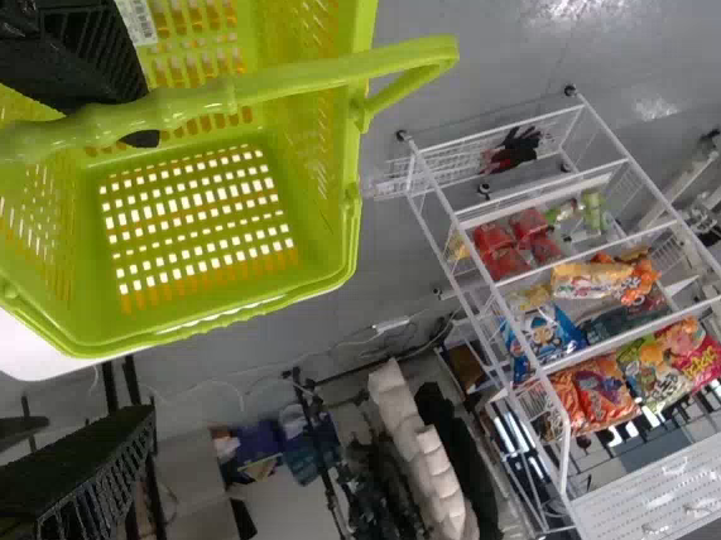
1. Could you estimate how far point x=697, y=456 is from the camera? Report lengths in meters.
About 1.497 m.
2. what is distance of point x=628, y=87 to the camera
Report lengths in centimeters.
About 206.4 cm.
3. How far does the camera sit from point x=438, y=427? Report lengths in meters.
About 3.348 m.
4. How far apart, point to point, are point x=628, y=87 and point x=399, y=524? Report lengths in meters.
About 2.721 m.
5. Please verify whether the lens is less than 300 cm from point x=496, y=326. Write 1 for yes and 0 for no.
1
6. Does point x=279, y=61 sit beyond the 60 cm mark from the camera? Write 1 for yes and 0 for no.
0
